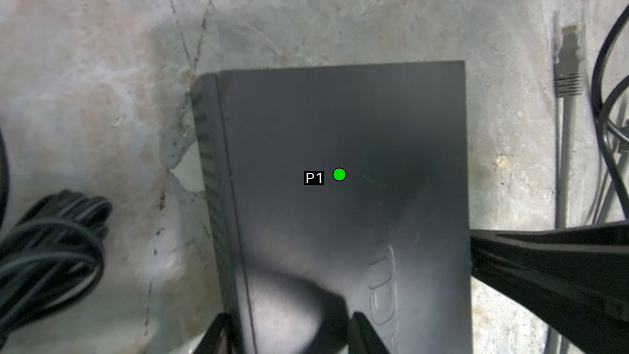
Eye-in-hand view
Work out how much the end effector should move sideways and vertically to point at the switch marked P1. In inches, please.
0.7 in right; 1.8 in up.

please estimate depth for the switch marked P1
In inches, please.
Around 3.4 in.

